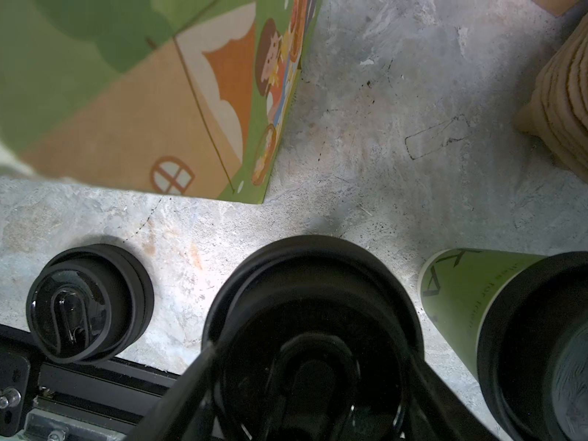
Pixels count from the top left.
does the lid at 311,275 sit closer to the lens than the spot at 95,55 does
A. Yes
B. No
B
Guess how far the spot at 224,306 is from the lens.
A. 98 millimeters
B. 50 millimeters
A
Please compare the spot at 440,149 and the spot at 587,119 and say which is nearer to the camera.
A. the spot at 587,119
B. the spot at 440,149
A
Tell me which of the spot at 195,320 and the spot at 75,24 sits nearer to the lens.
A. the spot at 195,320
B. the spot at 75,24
B
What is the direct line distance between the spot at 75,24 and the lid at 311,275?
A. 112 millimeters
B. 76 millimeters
B
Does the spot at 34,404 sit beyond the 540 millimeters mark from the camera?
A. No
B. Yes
A
